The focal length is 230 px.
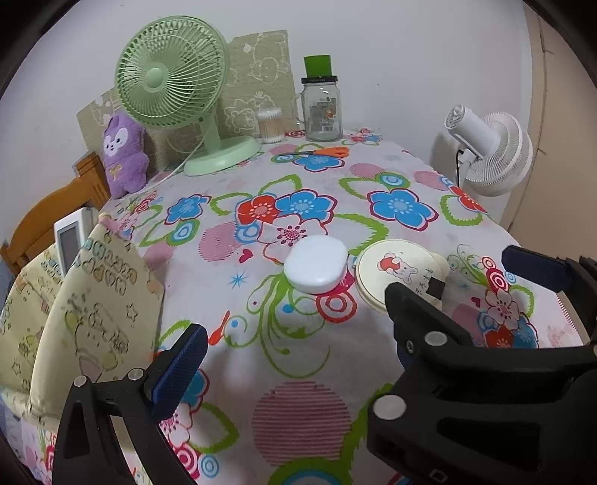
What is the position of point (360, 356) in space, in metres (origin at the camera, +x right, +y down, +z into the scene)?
(0.039, 0.061, 0.135)

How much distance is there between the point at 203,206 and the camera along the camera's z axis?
293 millimetres

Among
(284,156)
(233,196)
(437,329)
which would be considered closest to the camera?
(437,329)

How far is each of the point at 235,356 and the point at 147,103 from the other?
39.3cm

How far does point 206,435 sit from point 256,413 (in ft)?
0.126

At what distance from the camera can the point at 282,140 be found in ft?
1.522

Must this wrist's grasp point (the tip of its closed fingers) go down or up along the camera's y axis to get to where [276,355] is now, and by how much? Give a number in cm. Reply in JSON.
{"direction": "down", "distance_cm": 2.8}

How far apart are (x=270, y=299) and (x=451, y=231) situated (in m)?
0.194

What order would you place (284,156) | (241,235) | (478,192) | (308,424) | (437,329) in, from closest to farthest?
(437,329) → (308,424) → (241,235) → (284,156) → (478,192)

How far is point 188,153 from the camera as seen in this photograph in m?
0.495

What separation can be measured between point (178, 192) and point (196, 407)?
1.148ft

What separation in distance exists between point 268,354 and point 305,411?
0.151 ft

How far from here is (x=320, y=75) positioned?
329 millimetres

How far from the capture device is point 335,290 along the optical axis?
0.570ft

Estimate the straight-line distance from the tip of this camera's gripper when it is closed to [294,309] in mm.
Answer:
36

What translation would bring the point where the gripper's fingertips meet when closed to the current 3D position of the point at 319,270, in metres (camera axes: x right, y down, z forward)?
(0.014, -0.028, 0.036)

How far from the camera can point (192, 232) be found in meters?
0.253

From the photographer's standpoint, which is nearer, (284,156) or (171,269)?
(171,269)

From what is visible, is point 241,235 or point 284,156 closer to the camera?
point 241,235

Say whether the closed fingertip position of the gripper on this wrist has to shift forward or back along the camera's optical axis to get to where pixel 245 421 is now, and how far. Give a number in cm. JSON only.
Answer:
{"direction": "back", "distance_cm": 1.8}

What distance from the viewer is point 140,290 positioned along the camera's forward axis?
0.490 ft

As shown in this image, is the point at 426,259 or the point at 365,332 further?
the point at 426,259

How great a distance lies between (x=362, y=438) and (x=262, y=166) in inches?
15.13

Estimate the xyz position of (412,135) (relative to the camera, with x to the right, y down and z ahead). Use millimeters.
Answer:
(346, -388, 571)

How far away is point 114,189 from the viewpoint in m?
0.399

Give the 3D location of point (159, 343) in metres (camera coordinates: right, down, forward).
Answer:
(-0.117, 0.068, 0.154)

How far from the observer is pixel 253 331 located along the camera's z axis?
0.515 feet
